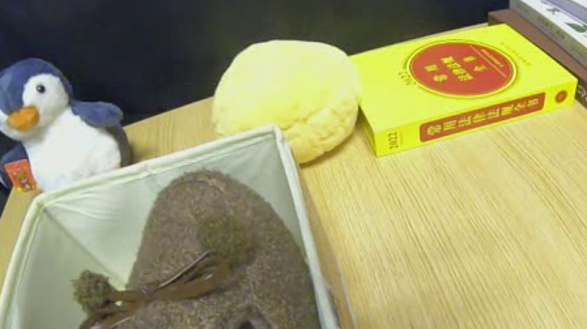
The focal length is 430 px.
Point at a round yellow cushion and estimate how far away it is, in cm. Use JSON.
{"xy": [286, 88], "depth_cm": 39.4}
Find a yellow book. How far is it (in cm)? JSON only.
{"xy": [462, 81], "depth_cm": 45.4}
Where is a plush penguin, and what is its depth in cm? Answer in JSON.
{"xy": [66, 133], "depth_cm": 43.6}
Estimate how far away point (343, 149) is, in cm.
47.1
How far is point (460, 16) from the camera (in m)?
0.644
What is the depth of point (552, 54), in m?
0.458
